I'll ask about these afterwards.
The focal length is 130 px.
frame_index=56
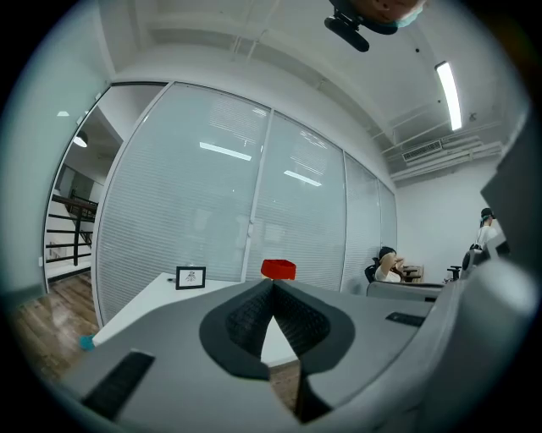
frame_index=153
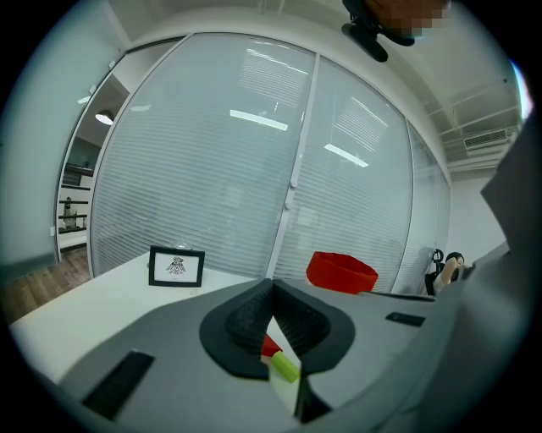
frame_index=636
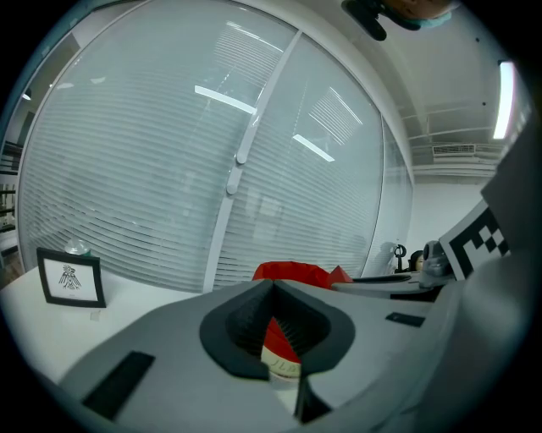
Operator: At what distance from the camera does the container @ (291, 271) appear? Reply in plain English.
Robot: About 255 millimeters.
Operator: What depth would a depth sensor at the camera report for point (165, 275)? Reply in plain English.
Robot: It's roughly 302 millimeters from the lens.
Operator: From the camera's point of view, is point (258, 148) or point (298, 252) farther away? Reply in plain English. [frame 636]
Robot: That would be point (298, 252).
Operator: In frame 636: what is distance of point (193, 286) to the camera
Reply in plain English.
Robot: It's roughly 343 millimeters from the lens.
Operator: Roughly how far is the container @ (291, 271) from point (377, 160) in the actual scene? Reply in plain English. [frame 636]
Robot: About 1106 millimeters apart.
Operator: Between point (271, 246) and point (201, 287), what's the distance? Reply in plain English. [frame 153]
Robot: My estimate is 307 millimeters.
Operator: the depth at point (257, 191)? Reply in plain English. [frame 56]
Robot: Maybe 902 millimeters.
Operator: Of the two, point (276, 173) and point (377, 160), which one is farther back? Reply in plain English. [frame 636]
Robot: Point (377, 160), I'd say.
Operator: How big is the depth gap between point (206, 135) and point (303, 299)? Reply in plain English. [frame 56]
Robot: Around 731 millimeters, I think.
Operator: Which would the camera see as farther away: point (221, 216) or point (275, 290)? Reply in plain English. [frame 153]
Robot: I think point (221, 216).
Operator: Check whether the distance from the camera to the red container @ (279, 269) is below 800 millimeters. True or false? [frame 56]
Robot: true
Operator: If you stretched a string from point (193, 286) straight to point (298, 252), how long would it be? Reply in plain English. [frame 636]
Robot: approx 407 millimeters
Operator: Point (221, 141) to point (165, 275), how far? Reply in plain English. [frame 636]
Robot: 445 millimeters
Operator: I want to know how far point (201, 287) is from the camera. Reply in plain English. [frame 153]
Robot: Roughly 317 millimeters from the viewpoint.
